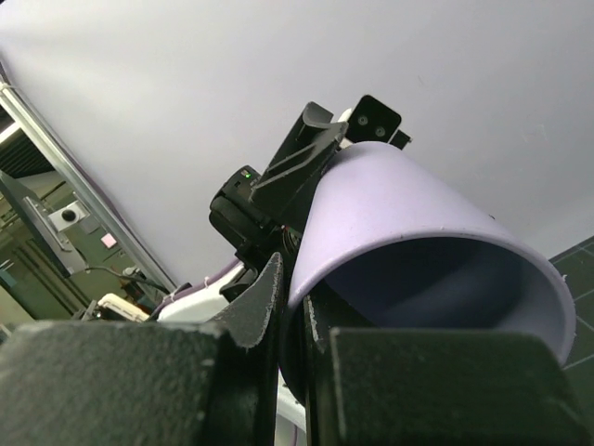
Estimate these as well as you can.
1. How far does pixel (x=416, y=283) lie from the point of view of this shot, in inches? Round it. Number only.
7
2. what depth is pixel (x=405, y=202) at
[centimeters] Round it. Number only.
11
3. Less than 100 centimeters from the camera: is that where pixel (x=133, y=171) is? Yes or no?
Yes.
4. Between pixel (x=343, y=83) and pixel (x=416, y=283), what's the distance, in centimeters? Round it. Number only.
57
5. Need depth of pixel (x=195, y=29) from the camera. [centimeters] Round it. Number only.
65
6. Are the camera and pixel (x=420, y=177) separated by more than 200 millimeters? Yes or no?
No.
